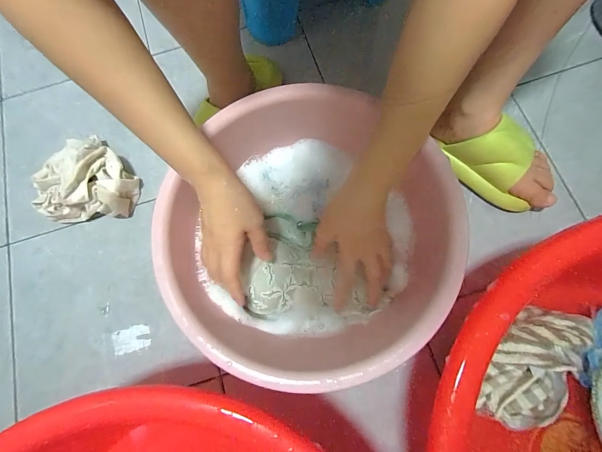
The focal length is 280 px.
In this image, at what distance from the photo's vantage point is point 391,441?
37.4 cm

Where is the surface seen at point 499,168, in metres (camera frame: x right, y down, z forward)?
(0.293, -0.085, 0.412)

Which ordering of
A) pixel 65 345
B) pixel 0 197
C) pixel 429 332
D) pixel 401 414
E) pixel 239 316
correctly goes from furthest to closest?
pixel 0 197 → pixel 65 345 → pixel 401 414 → pixel 239 316 → pixel 429 332

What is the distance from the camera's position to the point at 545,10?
0.279 m

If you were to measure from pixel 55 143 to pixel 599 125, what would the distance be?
0.974m

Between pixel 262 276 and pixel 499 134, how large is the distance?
0.395 m

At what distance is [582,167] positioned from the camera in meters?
0.477

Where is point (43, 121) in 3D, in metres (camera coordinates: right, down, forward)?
(-0.498, -0.201, 0.539)

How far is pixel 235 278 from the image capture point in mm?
320

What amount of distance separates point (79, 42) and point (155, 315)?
0.362 meters

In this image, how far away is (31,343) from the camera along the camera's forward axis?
1.411ft

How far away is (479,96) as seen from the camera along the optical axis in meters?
0.366

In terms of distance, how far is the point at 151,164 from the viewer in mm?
490

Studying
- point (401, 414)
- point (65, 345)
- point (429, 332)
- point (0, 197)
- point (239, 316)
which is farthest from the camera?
point (0, 197)

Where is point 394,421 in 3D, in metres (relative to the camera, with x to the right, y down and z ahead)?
(0.129, 0.269, 0.385)

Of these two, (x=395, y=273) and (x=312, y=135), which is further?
(x=312, y=135)

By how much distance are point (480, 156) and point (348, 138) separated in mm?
206

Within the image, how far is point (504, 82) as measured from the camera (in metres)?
0.344

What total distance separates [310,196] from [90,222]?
37.7 centimetres

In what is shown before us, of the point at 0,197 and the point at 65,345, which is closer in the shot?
the point at 65,345

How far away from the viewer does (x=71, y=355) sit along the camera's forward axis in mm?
424
